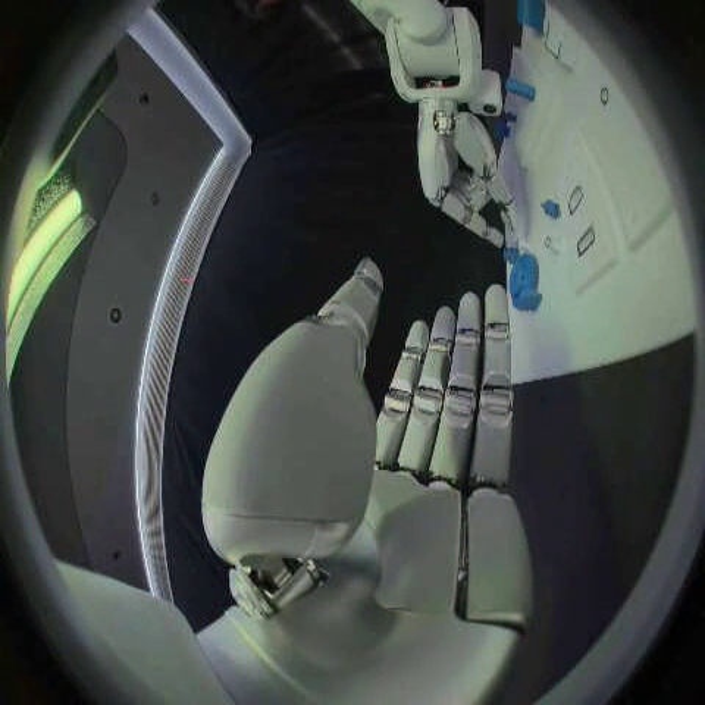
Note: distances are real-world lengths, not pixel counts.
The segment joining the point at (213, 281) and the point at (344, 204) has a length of 86.4cm.
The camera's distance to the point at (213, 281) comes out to 100.0cm.
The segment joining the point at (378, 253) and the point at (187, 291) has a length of 128.5cm.
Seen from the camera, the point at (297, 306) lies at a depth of 81.5cm.
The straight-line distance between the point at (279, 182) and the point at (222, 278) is 60.1cm.
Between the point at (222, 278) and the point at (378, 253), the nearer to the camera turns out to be the point at (378, 253).
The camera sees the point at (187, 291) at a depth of 103.4cm.
